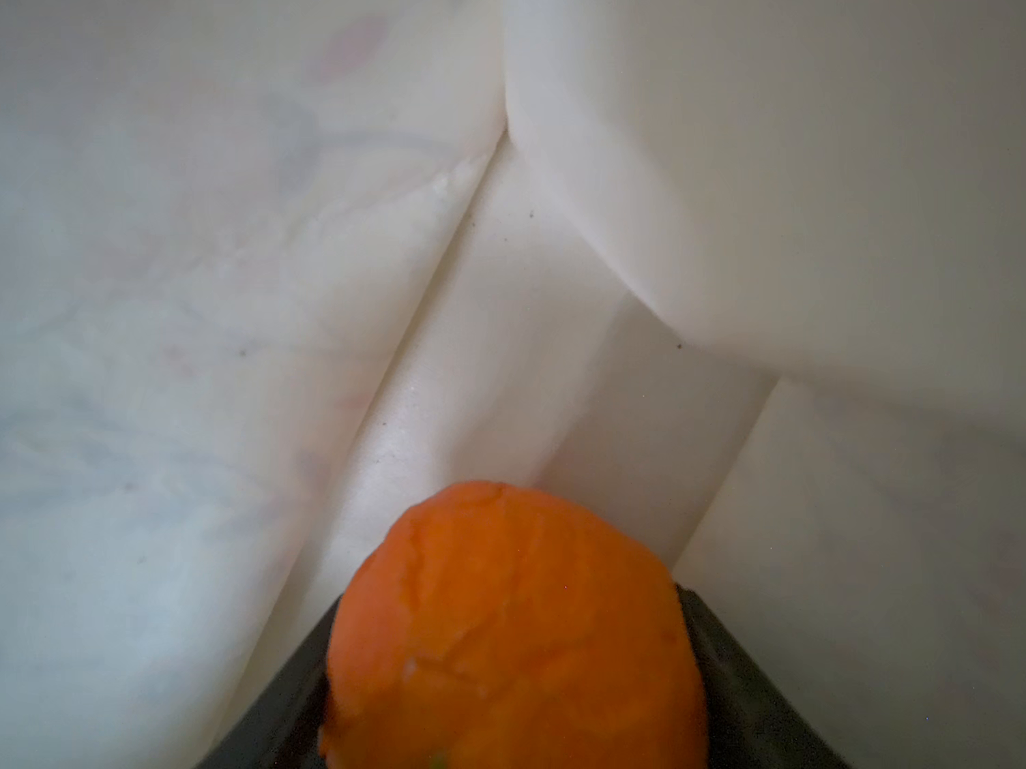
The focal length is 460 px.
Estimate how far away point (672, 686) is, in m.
0.068
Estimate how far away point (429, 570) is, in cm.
7.1
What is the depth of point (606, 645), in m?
0.066
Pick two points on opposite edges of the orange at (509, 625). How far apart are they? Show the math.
Real size ≈ 5.5 cm
Opposite edges: (333, 625), (683, 625)
Apparent size = 683 - 333 = 350 px
